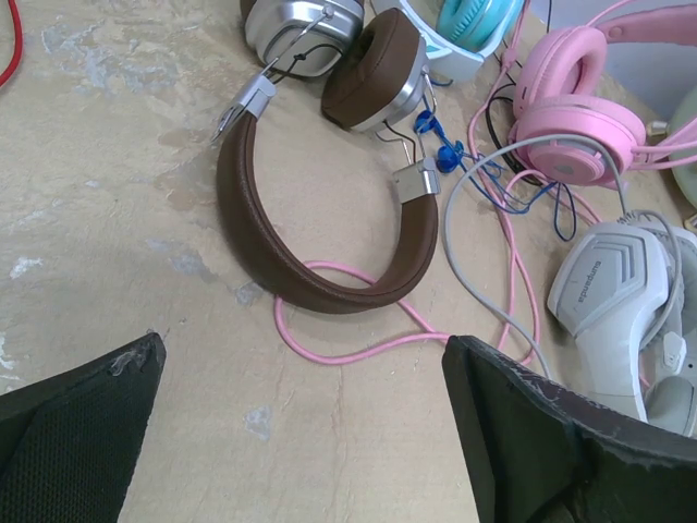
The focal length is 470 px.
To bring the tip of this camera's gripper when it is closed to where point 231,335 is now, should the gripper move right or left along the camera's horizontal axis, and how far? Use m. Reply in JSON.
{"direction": "left", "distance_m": 0.052}

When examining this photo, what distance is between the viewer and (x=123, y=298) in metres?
0.224

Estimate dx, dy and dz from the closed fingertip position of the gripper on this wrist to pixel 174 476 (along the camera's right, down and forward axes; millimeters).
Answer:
(-70, 74, 66)

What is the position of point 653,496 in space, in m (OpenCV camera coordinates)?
(0.038, 0.030, 0.059)

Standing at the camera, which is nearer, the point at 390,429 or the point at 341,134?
the point at 390,429

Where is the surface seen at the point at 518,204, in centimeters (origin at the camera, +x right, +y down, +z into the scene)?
(16.4, -5.5, 45.5)

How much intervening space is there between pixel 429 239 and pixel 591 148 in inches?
7.84

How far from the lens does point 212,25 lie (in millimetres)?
303

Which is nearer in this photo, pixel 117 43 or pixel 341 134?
pixel 117 43

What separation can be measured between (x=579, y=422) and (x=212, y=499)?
0.639 ft

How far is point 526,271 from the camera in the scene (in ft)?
1.397

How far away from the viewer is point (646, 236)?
0.391 metres

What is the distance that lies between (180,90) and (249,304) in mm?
133

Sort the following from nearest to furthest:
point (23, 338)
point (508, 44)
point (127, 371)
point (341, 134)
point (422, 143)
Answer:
point (127, 371)
point (23, 338)
point (341, 134)
point (422, 143)
point (508, 44)

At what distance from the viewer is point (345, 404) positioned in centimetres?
27.8

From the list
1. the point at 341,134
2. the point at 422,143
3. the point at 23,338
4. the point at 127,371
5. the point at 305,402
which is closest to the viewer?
the point at 127,371

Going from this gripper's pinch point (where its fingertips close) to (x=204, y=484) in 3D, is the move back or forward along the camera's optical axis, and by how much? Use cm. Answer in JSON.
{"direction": "forward", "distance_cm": 7.3}

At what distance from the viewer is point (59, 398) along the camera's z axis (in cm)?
9.0

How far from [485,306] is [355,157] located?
15.8 centimetres

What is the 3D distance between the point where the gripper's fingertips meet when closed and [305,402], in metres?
0.128

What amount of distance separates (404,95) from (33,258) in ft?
0.746

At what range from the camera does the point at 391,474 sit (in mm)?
282

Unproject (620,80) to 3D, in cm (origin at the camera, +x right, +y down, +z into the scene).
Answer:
(42.3, -28.2, 73.4)

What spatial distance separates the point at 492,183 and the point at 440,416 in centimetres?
22.6

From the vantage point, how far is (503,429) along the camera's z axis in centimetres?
10.9

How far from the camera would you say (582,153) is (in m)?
0.405
